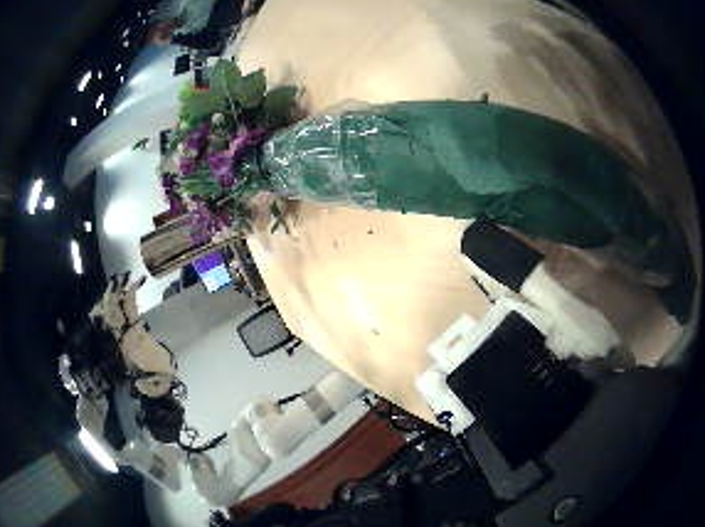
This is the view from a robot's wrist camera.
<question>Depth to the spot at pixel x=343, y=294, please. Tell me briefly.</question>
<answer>In camera coordinates, the spot at pixel x=343, y=294 has a depth of 9.5 in.</answer>
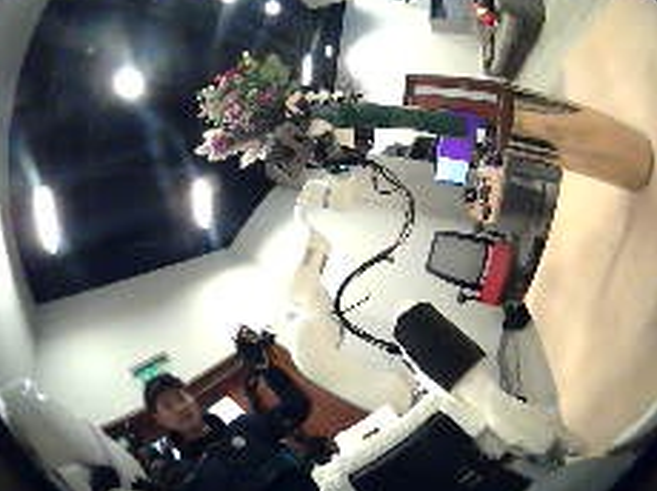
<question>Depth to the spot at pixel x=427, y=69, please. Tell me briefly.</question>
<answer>In camera coordinates, the spot at pixel x=427, y=69 has a depth of 103.3 in.</answer>
